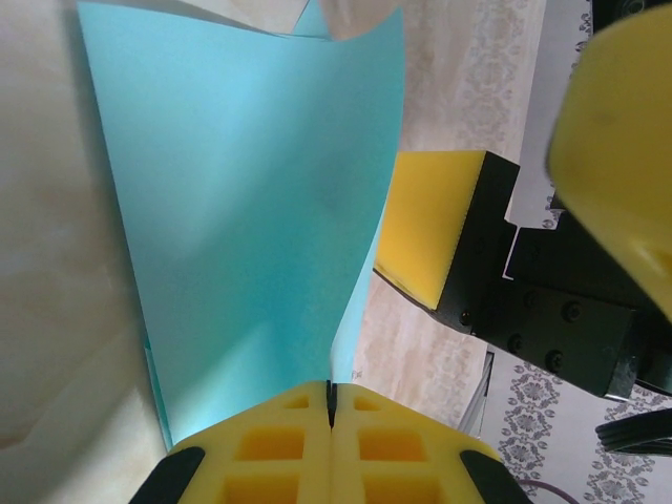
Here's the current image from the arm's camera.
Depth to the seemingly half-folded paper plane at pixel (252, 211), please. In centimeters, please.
~10.5 cm.
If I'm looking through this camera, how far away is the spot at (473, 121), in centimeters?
~28.7 cm.
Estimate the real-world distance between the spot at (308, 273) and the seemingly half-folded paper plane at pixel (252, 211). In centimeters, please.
~2.8 cm.
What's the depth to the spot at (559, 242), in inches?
~5.2 in.
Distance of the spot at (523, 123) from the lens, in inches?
~19.5 in.
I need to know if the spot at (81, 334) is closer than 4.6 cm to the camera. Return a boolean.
False
